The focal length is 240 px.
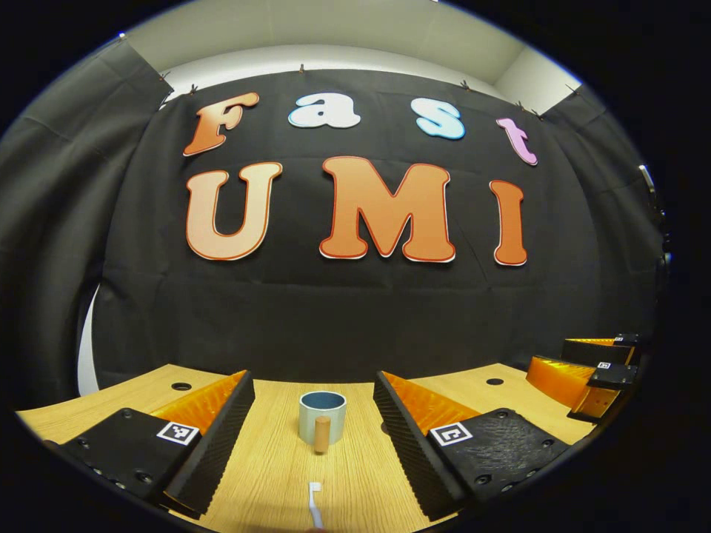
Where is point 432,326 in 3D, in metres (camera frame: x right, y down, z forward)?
(0.223, 0.185, 0.625)

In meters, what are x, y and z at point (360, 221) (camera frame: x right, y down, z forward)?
(0.015, -0.128, 0.591)

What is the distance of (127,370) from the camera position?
0.43 metres

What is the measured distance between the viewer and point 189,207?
0.56m

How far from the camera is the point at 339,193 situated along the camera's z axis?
586mm

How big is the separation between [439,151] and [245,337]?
2.800ft

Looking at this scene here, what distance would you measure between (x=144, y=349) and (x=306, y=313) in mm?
591

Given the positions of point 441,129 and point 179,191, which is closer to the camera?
point 179,191

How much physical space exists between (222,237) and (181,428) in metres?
0.62

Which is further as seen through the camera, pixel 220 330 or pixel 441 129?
pixel 441 129

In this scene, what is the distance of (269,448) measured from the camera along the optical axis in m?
0.25

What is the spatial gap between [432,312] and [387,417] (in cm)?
56.1

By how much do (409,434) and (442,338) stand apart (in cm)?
62.3

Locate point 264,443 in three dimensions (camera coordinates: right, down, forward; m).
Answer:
(-0.128, 0.329, 0.261)

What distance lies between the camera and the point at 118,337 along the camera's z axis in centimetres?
43.5

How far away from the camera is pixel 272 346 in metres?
0.57

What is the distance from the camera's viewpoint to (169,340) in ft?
1.74

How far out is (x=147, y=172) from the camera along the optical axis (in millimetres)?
547

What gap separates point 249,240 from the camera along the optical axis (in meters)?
0.56

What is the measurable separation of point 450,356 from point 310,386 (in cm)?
41.5
